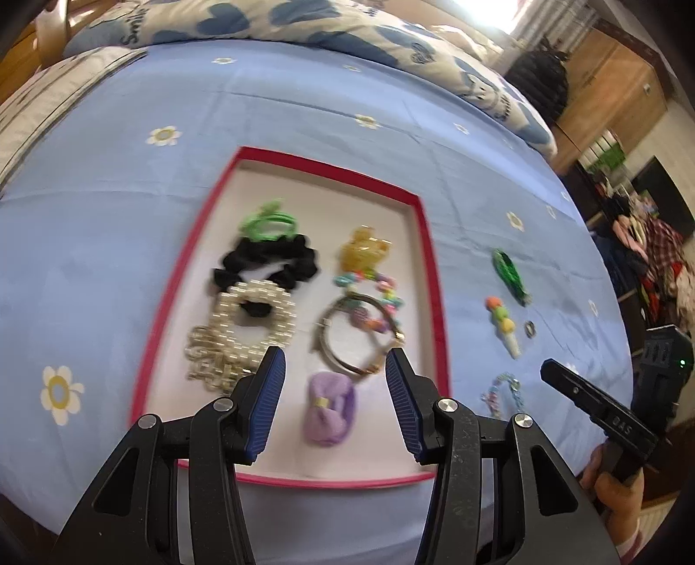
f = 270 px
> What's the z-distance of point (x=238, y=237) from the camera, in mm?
219 mm
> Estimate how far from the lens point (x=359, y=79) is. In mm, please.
492 mm
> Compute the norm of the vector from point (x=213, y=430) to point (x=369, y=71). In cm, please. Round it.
79 cm
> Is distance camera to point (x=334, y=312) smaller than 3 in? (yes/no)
No
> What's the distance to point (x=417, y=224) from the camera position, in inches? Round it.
11 in
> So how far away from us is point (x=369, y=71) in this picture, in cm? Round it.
55 cm
